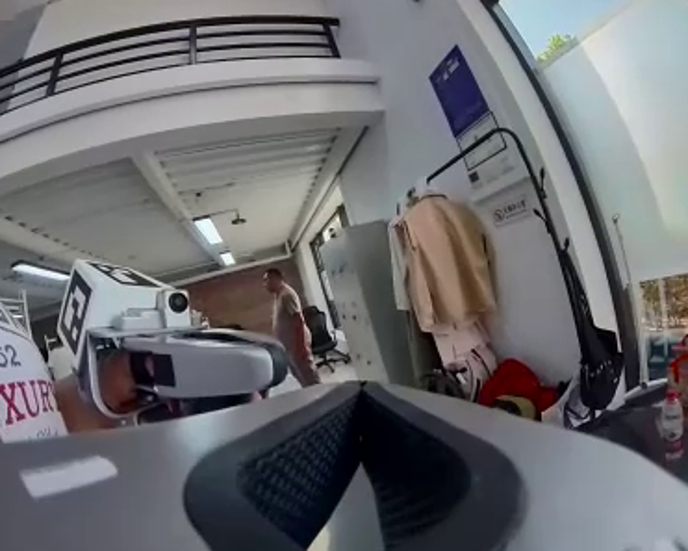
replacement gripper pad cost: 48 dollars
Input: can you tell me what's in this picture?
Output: it's a fisheye view over a gripper in a bright room, with someone wearing a white headset up close, a person standing further back, and clothes hanging on a rack by the window.
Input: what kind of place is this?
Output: an indoor office or workshop space
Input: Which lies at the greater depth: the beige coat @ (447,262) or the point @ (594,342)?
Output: My answer is the beige coat.
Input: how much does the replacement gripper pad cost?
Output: it costs 48 dollars.
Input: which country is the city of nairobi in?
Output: kenya
